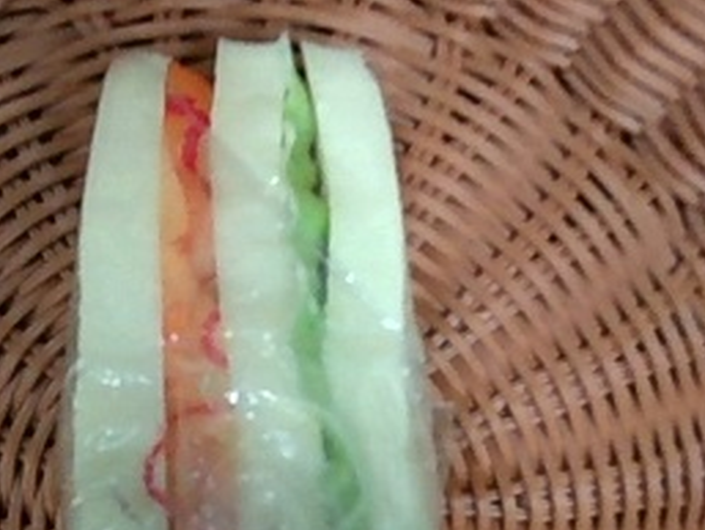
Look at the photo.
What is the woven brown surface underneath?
Under the wrapped sandwich.
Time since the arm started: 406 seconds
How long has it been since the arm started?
It has been 406 seconds since the arm started.
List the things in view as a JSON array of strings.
["sandwich", "clear plastic wrap", "woven basket"]
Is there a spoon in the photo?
No, there is no spoon in view.
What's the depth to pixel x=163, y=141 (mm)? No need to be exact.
170
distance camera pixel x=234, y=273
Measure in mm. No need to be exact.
156
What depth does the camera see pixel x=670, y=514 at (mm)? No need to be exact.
219
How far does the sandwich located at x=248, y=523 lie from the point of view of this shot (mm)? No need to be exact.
132
